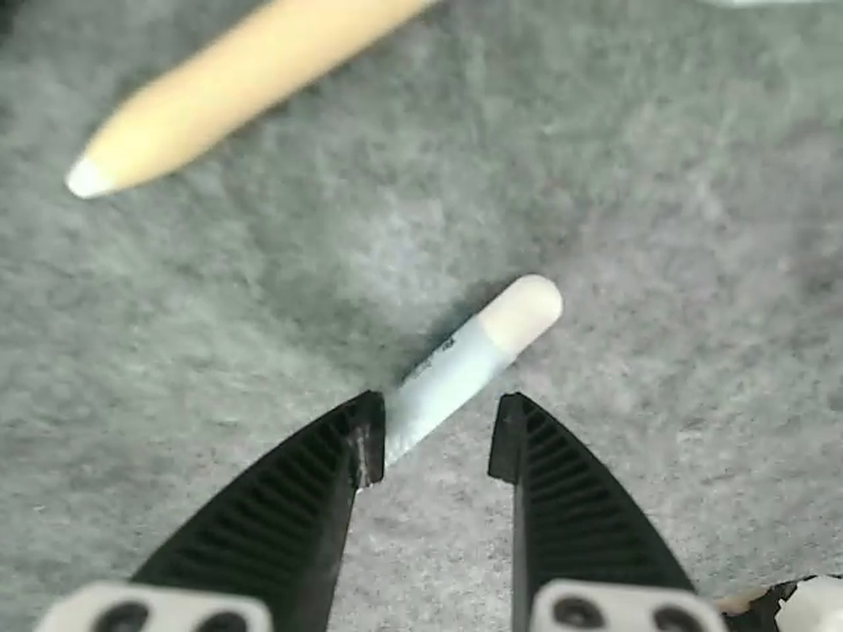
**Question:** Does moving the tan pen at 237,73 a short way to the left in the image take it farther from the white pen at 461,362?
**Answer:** Yes

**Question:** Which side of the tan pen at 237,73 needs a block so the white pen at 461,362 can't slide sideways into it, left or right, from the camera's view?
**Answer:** Right

